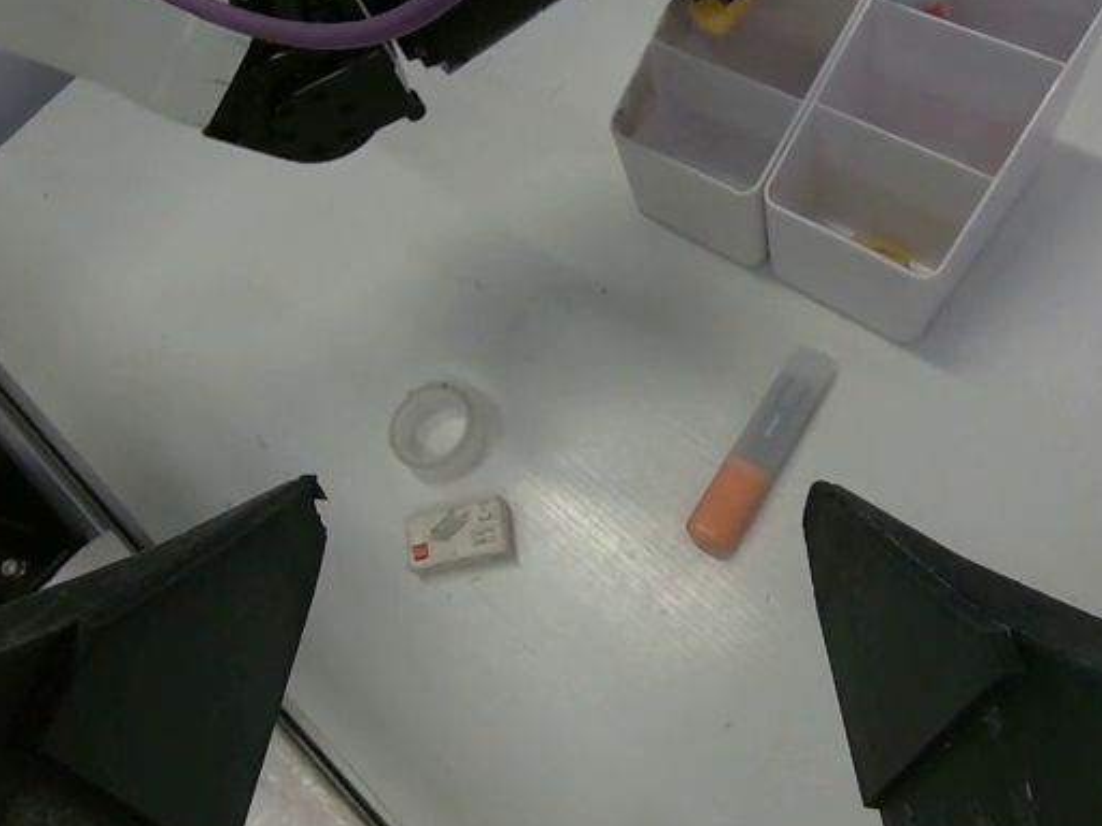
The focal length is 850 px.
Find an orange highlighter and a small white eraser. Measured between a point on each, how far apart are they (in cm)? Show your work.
Orange highlighter: pixel (726, 513), depth: about 41.2 cm
Small white eraser: pixel (472, 534), depth: about 43.5 cm
Gap across the image: about 12.8 cm
Depth gap = 43.5 - 41.2 = 2.3 cm
Total distance = sqrt(gap across the image^2 + depth gap^2) = sqrt(12.8^2 + 2.3^2) = 13.0 cm
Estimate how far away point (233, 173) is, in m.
0.597
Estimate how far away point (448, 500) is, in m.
0.462
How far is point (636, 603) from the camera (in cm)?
41.9
